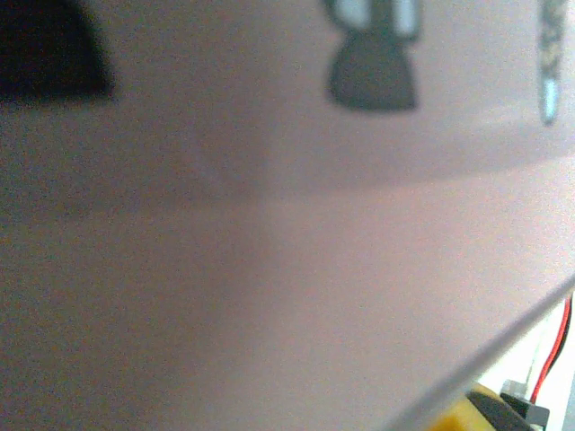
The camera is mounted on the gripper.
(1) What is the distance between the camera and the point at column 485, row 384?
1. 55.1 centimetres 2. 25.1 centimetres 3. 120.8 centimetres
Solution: 2. 25.1 centimetres
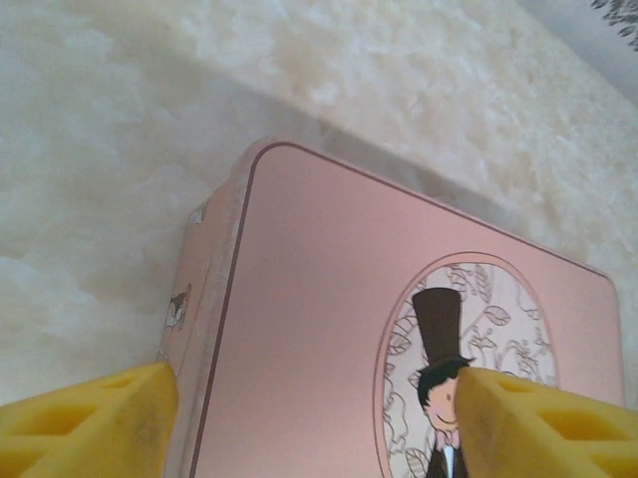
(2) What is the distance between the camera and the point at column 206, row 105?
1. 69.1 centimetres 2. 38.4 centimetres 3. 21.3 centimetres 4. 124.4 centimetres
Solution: 3. 21.3 centimetres
